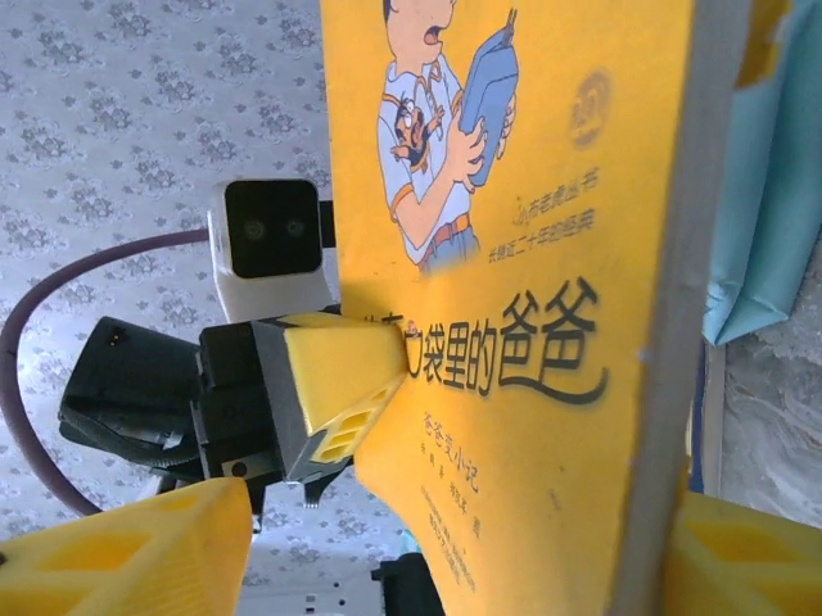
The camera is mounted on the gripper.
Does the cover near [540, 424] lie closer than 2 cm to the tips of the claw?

no

